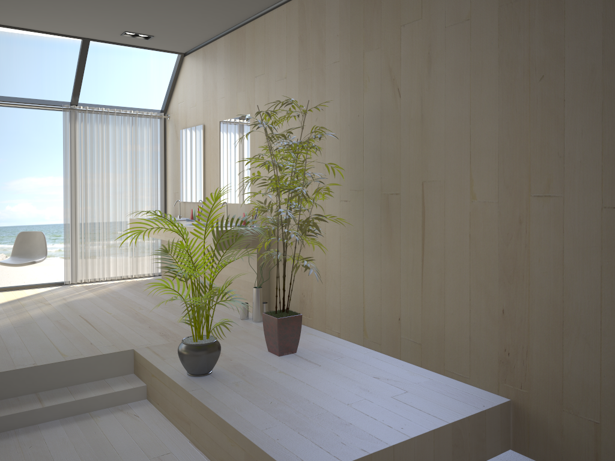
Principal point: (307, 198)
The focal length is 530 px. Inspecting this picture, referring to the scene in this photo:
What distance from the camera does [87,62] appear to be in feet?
51.5

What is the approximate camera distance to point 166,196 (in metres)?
6.93

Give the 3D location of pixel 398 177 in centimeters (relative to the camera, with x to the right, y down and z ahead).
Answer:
(60, -14, 349)

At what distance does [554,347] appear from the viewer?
263 cm

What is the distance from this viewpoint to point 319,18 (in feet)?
13.7

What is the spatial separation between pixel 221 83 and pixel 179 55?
1146mm

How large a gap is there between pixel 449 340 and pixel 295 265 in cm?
107

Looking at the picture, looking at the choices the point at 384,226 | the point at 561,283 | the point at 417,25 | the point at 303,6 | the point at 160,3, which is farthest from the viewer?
the point at 160,3

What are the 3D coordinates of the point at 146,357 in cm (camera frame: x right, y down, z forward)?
(-107, 106, 355)

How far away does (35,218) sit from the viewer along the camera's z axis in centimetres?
1516

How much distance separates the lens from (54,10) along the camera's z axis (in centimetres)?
484

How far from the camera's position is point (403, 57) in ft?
11.3

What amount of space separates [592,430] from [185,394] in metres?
2.07

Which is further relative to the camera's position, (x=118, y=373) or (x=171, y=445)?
(x=118, y=373)

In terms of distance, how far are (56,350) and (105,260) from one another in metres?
2.84

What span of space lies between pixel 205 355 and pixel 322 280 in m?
1.31

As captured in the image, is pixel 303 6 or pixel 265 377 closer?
pixel 265 377

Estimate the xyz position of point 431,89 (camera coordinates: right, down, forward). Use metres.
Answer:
(0.76, -0.67, 3.25)

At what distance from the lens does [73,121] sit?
6.17m

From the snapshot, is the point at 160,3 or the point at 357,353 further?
the point at 160,3

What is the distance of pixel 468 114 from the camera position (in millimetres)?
3031

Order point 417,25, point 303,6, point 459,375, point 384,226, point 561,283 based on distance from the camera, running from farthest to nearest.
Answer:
point 303,6
point 384,226
point 417,25
point 459,375
point 561,283

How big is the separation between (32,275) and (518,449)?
50.1 feet
